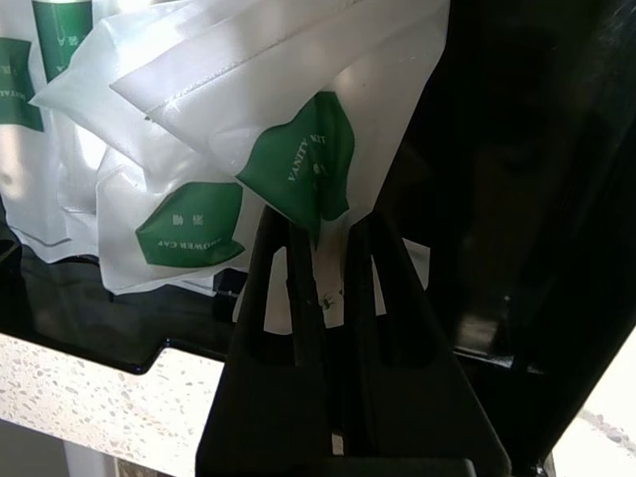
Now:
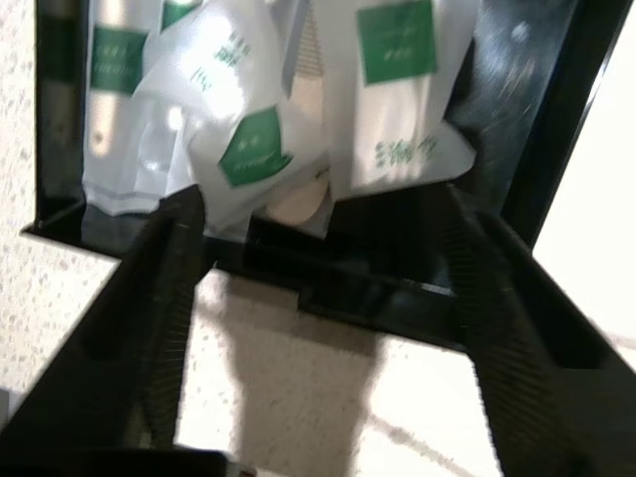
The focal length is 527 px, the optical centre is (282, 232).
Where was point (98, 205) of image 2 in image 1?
[34, 249]
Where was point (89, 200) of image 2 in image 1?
[23, 243]
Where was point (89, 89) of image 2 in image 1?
out of view
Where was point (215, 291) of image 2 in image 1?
hidden
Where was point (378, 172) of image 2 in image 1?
hidden
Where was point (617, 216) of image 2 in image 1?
out of view
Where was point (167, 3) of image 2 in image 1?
out of view
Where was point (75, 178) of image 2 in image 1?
out of view
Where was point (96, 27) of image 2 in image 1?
out of view
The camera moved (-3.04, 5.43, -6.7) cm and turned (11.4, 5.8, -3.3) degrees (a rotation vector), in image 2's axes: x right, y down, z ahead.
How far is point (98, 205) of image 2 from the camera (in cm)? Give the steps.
In image 1: (34, 249)
Lens distortion: small
With the camera's turn undone = (34, 249) rotated by (-11.4, -5.8, 3.3) degrees = (-46, 343)
Parallax in x = -46 - 98 = -144 px
Pixels from centre = -46 - 282 = -328 px
Depth = (focal length × move right - pixels from centre × move ahead) / parallax = (527 × (-3.04) - (-328) × (-6.7)) / (-144) = (-1602.08 - 2197.6) / (-144) = -3799.68 / (-144) = 26.4 cm
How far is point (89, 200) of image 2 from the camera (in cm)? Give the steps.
In image 1: (23, 243)
Lens distortion: small
With the camera's turn undone = (23, 243) rotated by (-11.4, -5.8, 3.3) degrees = (-57, 336)
Parallax in x = -57 - 89 = -146 px
Pixels from centre = -57 - 282 = -339 px
Depth = (focal length × move right - pixels from centre × move ahead) / parallax = (527 × (-3.04) - (-339) × (-6.7)) / (-146) = (-1602.08 - 2271.3) / (-146) = -3873.38 / (-146) = 26.5 cm
